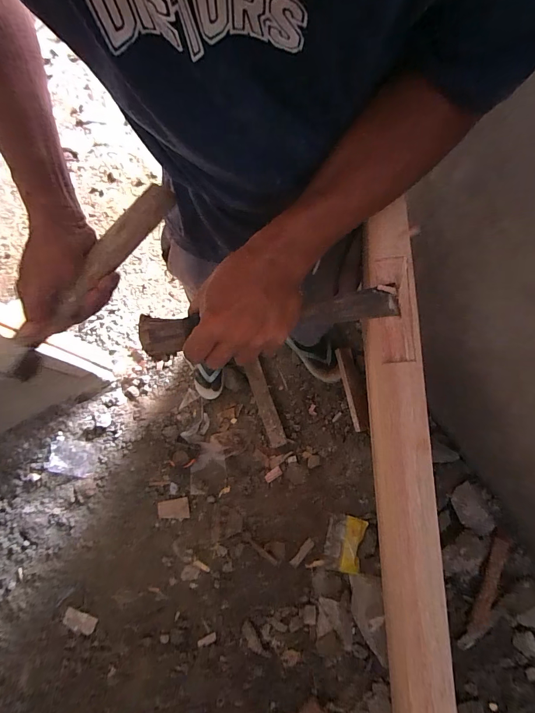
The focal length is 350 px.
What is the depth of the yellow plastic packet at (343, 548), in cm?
107.0
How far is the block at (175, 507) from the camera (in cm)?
112.3
